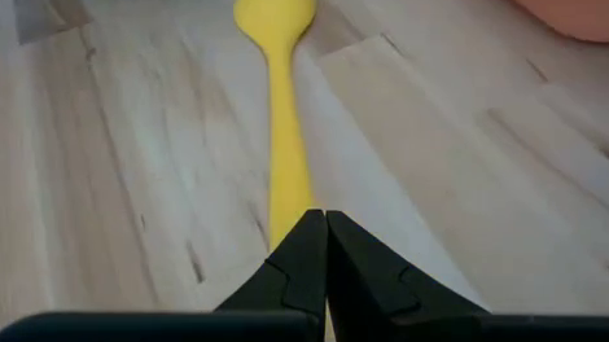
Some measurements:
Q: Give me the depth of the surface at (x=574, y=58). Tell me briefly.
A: About 7.6 inches from the camera.
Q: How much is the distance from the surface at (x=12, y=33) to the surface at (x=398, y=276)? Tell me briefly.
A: That's roughly 9.8 inches.
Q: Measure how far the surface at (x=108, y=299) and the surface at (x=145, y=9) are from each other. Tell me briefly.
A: 6.2 inches
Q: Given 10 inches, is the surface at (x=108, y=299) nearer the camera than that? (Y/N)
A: Y
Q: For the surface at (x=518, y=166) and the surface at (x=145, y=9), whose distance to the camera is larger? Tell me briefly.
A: I think the surface at (x=145, y=9).
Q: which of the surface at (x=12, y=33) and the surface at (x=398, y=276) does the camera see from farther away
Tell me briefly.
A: the surface at (x=12, y=33)
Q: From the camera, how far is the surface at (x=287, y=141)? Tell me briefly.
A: Close to 6.9 inches.
